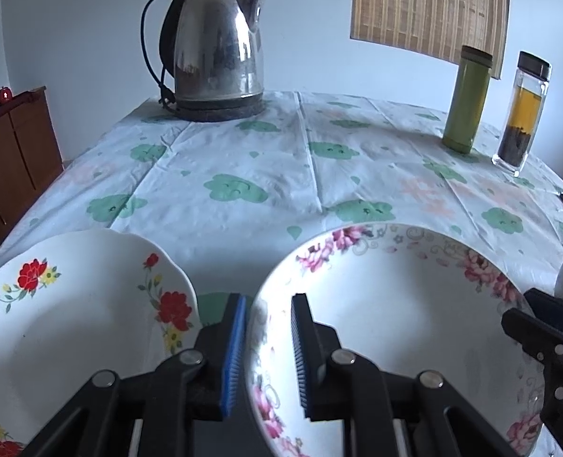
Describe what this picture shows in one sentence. A two-fingered gripper reaches over a table with two floral plates, a metal kettle and two tall bottles on a patterned tablecloth.
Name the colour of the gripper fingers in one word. Black
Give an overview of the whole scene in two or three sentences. A table covered with a pale cloth with green patterns holds two white dishes decorated with flowers, one on the left and one on the right. Behind them stand a shiny kettle and two tall bottles, with a pale wall in the background. Black gripper fingers extend into the view from the bottom.
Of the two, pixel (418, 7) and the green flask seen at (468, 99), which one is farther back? The more distant is pixel (418, 7).
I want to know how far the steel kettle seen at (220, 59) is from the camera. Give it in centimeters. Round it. Somewhere near 39 centimeters.
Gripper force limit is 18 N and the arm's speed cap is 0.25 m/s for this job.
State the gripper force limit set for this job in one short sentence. The gripper force limit is 18 N.
